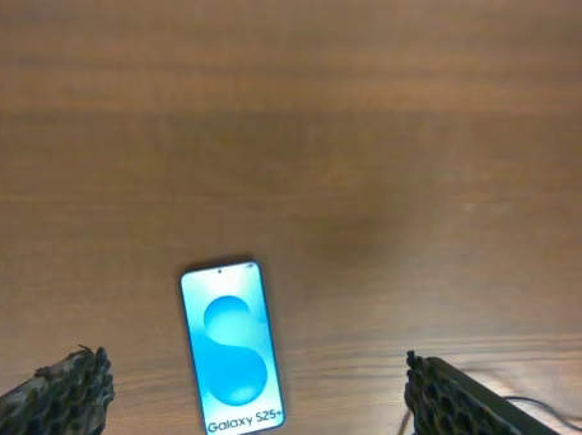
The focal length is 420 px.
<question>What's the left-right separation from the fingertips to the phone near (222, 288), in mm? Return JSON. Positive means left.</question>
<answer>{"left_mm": 41}</answer>
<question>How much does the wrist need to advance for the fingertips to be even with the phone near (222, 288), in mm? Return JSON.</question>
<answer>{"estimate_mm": 246}</answer>
